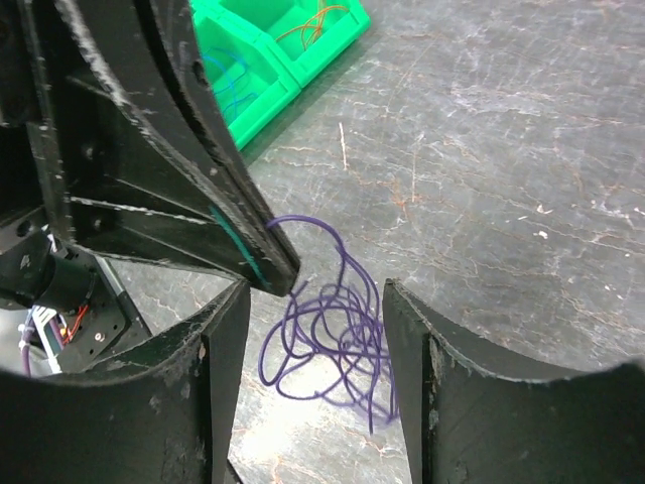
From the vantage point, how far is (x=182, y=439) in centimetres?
7.7

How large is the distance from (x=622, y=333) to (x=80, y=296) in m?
0.560

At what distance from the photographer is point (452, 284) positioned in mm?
359

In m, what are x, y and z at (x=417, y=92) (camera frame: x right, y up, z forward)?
(0.112, 0.173, 0.453)

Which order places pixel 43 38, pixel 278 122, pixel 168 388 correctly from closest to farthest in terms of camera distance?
pixel 168 388, pixel 43 38, pixel 278 122

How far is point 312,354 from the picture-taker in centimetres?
38.0

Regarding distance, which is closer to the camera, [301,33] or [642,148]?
[642,148]

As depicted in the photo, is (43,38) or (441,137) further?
(441,137)

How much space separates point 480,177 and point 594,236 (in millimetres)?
111

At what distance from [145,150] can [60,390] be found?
100mm

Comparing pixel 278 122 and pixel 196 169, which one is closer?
pixel 196 169

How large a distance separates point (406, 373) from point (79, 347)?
48.9 centimetres

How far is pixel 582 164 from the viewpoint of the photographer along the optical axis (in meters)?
0.359

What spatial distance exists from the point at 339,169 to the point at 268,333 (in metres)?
0.196

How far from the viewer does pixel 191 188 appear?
0.431ft

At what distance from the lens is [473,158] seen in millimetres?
398

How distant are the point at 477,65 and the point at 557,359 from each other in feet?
1.049

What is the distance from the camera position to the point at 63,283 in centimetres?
46.1

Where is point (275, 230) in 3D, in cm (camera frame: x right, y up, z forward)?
(-1.6, 0.4, 14.4)

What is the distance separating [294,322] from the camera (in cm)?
39.9

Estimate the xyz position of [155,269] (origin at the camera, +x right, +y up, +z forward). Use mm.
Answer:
(-205, -34, 488)

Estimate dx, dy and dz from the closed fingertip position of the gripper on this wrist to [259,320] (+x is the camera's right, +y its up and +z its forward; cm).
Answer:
(-6.2, -6.3, 26.4)

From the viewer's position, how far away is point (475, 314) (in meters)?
0.343

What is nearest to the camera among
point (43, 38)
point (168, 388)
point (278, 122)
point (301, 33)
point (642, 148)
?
point (168, 388)

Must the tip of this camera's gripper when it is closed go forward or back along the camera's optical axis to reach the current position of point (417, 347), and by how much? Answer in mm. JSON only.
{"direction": "back", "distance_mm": 52}

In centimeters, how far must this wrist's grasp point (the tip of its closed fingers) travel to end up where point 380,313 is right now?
23.6

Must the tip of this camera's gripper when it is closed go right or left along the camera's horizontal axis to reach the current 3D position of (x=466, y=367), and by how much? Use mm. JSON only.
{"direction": "right", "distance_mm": 29}
